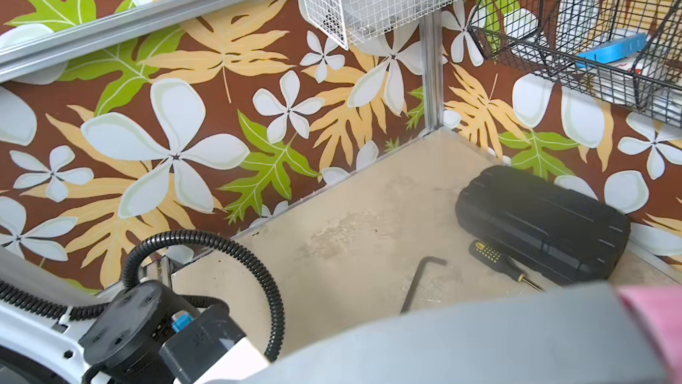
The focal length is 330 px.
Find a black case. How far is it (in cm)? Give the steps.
Location: (544, 223)
Edges: (522, 263), (557, 186)
Span in pixels = √((557 − 522)² + (263 − 186)²) = 85 px
Physical span ≈ 14.2 cm
Depth = focal length × physical span ÷ span in pixels = 330 × 14.2 ÷ 85 = 55.1 cm
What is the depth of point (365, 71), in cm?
74.8
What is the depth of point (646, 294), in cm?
6.1
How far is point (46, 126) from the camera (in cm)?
50.5
